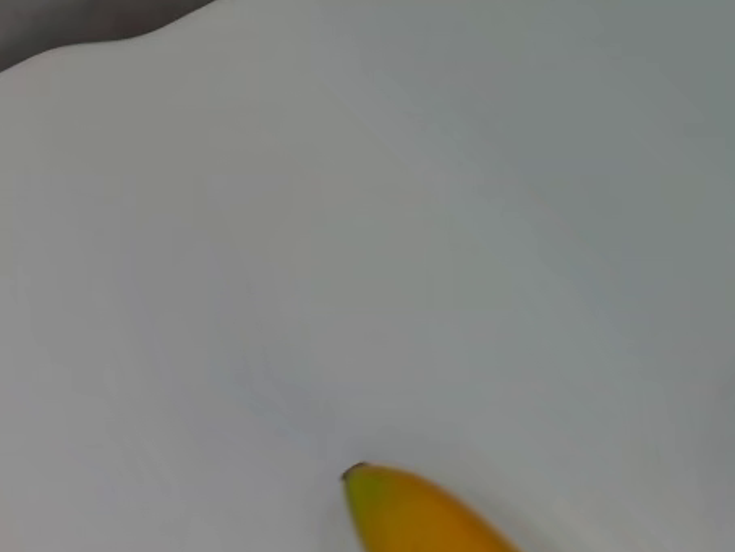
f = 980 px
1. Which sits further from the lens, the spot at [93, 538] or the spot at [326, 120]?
That would be the spot at [326, 120].
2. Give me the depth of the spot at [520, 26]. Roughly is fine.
About 0.42 m.
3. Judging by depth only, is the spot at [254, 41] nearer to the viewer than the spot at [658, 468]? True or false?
False
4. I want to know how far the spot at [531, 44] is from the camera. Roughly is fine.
Approximately 0.41 m.
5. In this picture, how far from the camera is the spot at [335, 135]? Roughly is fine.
Roughly 0.41 m.
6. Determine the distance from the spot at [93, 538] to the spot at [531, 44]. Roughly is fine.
They're about 0.26 m apart.
